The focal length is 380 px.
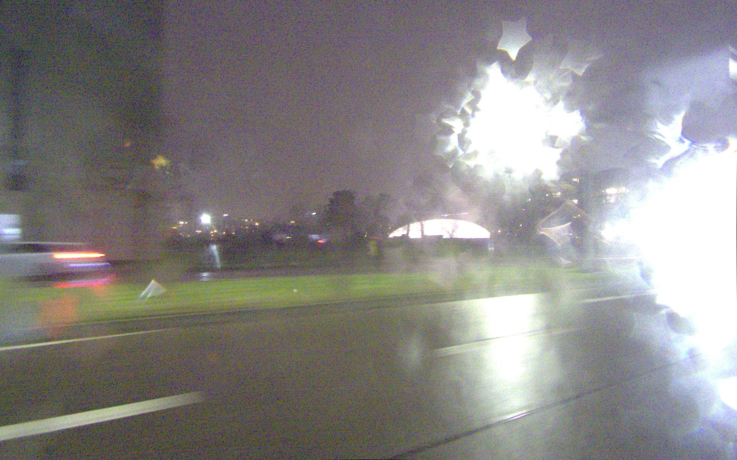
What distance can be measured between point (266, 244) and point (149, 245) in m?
24.5

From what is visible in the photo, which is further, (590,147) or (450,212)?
(450,212)

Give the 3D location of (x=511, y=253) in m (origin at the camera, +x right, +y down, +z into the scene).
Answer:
(13.82, 1.96, 37.32)

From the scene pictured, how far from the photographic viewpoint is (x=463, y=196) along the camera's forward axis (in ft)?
96.8

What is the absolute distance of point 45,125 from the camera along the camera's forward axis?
22.3 meters

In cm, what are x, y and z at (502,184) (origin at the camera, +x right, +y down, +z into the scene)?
(1166, -412, 3365)

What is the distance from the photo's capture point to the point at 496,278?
11307mm

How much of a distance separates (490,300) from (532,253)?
1109 inches

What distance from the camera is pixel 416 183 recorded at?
29.9 m

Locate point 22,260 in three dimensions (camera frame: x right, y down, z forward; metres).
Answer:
(-12.68, 0.96, 13.72)

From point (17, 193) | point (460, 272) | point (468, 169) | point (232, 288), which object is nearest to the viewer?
point (232, 288)

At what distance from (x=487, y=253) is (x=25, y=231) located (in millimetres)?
34040

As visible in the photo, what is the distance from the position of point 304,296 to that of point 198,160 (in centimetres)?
1532

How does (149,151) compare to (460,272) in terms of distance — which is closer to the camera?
(460,272)

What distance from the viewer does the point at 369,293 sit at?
8061 millimetres

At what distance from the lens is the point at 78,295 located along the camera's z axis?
7.56 m

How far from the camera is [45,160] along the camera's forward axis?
22.3 m

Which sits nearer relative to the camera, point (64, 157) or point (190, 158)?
point (190, 158)

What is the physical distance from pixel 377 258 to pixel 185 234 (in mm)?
27049

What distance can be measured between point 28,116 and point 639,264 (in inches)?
1338

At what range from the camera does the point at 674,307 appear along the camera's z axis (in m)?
8.17

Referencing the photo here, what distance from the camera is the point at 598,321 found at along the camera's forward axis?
22.1 ft

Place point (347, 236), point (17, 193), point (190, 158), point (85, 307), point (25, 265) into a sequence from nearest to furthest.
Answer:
1. point (85, 307)
2. point (25, 265)
3. point (190, 158)
4. point (17, 193)
5. point (347, 236)
